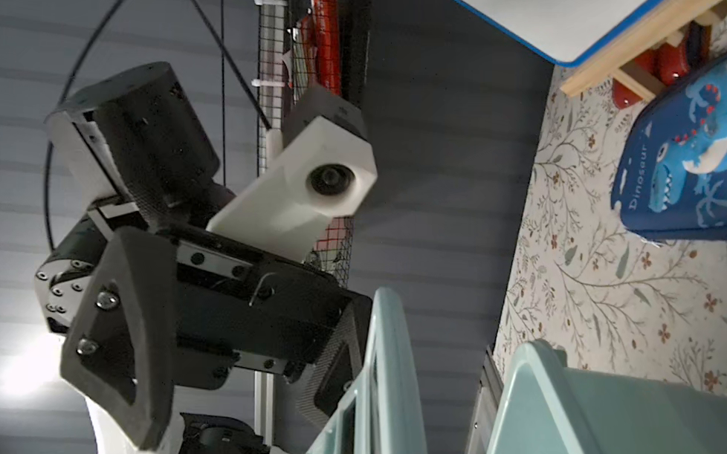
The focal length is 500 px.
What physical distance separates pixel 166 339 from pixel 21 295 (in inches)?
29.13

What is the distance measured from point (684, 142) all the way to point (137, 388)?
1.105 feet

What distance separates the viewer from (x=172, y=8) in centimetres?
66.8

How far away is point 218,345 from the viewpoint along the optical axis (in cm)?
25.7

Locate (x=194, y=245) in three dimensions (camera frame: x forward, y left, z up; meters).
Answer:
(0.240, 0.075, -0.009)

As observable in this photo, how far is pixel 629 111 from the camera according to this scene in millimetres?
453

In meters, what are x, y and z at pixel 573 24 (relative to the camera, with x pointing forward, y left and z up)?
(0.343, -0.147, 0.130)

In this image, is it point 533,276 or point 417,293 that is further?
point 417,293

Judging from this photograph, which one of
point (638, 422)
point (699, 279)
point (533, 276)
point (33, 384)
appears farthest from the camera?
point (33, 384)

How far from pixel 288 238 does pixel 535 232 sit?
495mm

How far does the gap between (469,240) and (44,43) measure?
0.600 metres

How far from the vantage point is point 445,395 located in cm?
85.7

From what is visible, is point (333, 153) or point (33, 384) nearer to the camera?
point (333, 153)

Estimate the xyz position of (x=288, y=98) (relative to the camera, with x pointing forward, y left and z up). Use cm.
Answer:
(66.7, 9.0, 14.9)

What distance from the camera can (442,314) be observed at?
0.801 metres

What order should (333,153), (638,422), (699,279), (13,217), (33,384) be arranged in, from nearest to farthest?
(333,153), (638,422), (699,279), (13,217), (33,384)

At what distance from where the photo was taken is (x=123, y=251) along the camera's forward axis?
20.3cm

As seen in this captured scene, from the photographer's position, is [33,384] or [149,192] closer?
[149,192]

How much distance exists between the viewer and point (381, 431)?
0.122 metres

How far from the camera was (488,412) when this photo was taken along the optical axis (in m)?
0.801

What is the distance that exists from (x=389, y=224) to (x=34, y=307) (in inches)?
21.33

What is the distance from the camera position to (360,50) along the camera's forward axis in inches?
21.87

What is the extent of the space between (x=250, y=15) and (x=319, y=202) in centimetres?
50.9
